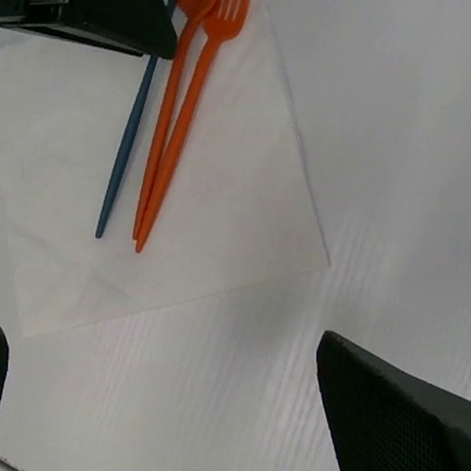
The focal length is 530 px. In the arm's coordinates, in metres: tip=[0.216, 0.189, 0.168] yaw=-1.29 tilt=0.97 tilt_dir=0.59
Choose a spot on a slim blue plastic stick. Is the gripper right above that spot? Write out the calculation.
Slim blue plastic stick: pixel (131, 131)
Spot straight below the gripper: (277, 317)
Offset right in the picture ≈ -0.086 m
Offset up in the picture ≈ 0.110 m
Picture right, in the arm's axes = (cos(yaw), sin(yaw)) = (cos(-1.29), sin(-1.29)) = (0.277, -0.961)
Picture up, in the arm's axes = (-sin(yaw), cos(yaw)) = (0.961, 0.277)
Move = offset right × picture right + offset up × picture up = -0.086 × (0.277, -0.961) + 0.110 × (0.961, 0.277) = (0.082, 0.113) m
New position = tip + move = (0.216, 0.189) + (0.082, 0.113) = (0.298, 0.302) m
Length of the move = √(0.082² + 0.113²) = 0.140 m
Lined up (within 0.02 m)? 0.140 ≥ 0.02, so no
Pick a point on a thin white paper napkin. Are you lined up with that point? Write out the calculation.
Thin white paper napkin: pixel (236, 228)
Spot straight below the gripper: (277, 317)
Offset right in the picture ≈ -0.022 m
Offset up in the picture ≈ 0.049 m
Picture right, in the arm's axes = (cos(yaw), sin(yaw)) = (cos(-1.29), sin(-1.29)) = (0.277, -0.961)
Picture up, in the arm's axes = (-sin(yaw), cos(yaw)) = (0.961, 0.277)
Move = offset right × picture right + offset up × picture up = -0.022 × (0.277, -0.961) + 0.049 × (0.961, 0.277) = (0.041, 0.035) m
New position = tip + move = (0.216, 0.189) + (0.041, 0.035) = (0.257, 0.224) m
Length of the move = √(0.041² + 0.035²) = 0.054 m
Lined up (within 0.02 m)? 0.054 ≥ 0.02, so no
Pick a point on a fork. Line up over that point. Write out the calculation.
Fork: pixel (224, 23)
Spot straight below the gripper: (277, 317)
Offset right in the picture ≈ -0.027 m
Offset up in the picture ≈ 0.164 m
Picture right, in the arm's axes = (cos(yaw), sin(yaw)) = (cos(-1.29), sin(-1.29)) = (0.277, -0.961)
Picture up, in the arm's axes = (-sin(yaw), cos(yaw)) = (0.961, 0.277)
Move = offset right × picture right + offset up × picture up = -0.027 × (0.277, -0.961) + 0.164 × (0.961, 0.277) = (0.150, 0.071) m
New position = tip + move = (0.216, 0.189) + (0.150, 0.071) = (0.366, 0.260) m
Length of the move = √(0.150² + 0.071²) = 0.166 m
Lined up already (within 0.02 m)? 0.166 ≥ 0.02, so no
